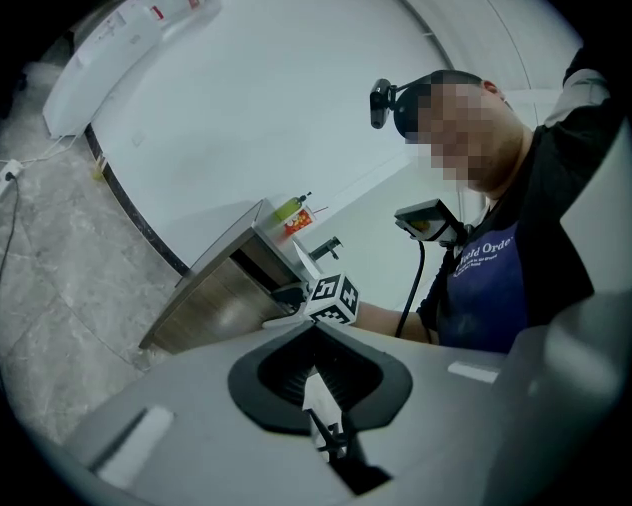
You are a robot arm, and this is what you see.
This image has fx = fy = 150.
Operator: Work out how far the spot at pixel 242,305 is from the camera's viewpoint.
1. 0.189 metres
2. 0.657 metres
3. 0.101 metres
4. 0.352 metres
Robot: 4
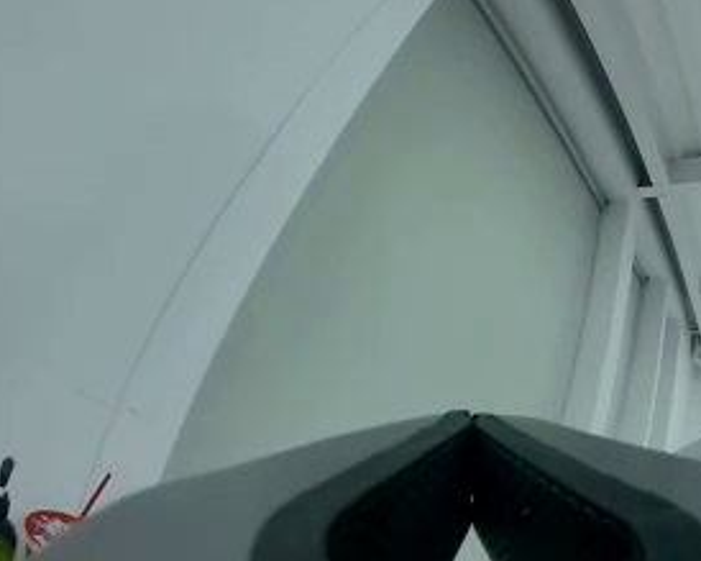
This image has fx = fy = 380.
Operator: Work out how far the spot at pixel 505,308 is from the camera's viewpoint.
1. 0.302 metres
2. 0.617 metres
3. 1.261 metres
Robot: 3
